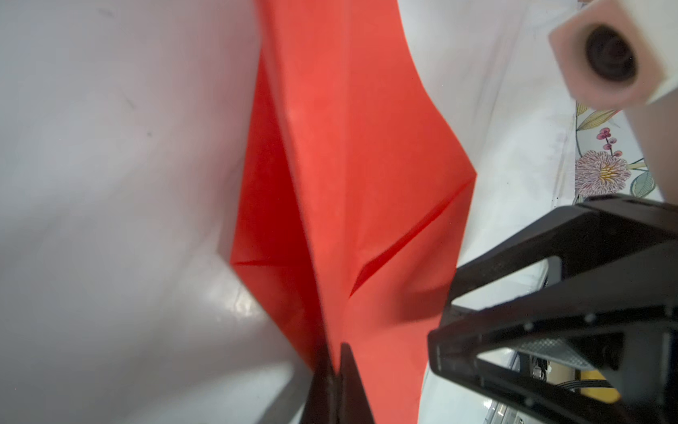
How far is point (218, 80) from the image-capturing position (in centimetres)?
6.3

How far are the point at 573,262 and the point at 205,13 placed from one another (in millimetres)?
153

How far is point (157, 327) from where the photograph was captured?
6.2 centimetres

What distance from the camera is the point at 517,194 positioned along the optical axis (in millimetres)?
252

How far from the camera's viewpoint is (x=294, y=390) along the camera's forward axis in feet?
0.30

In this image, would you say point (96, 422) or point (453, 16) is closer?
point (96, 422)

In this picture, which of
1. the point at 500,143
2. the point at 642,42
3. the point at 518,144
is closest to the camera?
the point at 642,42

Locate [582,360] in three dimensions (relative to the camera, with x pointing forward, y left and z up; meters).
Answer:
(0.121, -0.107, -0.061)

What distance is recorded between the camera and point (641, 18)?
2.89 inches

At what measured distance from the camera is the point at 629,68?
83 mm

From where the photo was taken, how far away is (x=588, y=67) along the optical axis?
3.67 inches

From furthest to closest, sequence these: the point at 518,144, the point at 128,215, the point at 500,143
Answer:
1. the point at 518,144
2. the point at 500,143
3. the point at 128,215

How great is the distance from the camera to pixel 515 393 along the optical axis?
0.311 ft

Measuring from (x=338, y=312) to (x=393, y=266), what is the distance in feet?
0.10

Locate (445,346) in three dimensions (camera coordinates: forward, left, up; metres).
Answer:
(0.096, -0.037, -0.044)

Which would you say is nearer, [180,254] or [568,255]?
[180,254]

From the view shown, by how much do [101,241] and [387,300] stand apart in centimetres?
9.3

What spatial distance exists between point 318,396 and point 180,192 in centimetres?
5.8

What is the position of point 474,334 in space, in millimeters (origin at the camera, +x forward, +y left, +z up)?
(91, -45, -38)

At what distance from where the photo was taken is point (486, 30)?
176 mm

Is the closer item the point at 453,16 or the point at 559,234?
the point at 559,234

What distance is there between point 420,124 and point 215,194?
0.08 metres

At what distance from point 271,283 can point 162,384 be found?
0.107 feet
